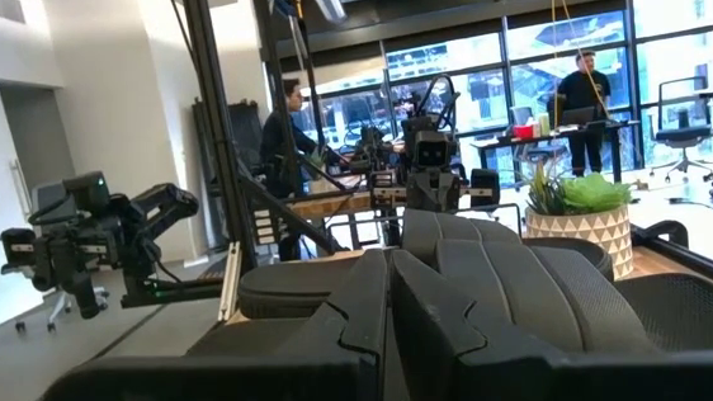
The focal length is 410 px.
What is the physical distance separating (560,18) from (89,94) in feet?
15.219

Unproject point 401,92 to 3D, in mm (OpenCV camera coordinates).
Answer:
(469, -1132, 4300)

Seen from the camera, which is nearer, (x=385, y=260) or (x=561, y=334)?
(x=385, y=260)

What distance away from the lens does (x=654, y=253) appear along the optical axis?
0.700 meters

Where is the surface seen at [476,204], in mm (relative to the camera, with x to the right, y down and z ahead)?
(181, 6, 625)

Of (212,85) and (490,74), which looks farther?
(490,74)

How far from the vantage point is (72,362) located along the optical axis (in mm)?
2408

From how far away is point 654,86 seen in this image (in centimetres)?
392.1

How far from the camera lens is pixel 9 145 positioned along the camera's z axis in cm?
344.4

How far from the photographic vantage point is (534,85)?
4.173 m

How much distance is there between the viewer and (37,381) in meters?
2.235

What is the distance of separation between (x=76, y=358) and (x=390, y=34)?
12.392ft

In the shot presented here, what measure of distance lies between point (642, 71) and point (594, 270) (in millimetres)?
4754

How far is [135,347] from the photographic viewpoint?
2.467 m

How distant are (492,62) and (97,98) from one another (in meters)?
3.876

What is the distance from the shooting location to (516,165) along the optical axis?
13.124 ft

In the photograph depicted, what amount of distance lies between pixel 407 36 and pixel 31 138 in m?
3.658

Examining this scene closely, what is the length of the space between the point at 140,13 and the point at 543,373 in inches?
179.07

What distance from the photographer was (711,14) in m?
3.707

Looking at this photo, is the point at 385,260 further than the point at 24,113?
No

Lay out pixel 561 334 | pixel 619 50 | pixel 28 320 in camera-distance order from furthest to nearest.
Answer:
1. pixel 619 50
2. pixel 28 320
3. pixel 561 334

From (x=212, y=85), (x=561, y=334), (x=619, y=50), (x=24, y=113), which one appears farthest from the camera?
(x=619, y=50)

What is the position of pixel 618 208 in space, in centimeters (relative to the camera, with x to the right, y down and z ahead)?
(34.4, 1.1, 54.0)
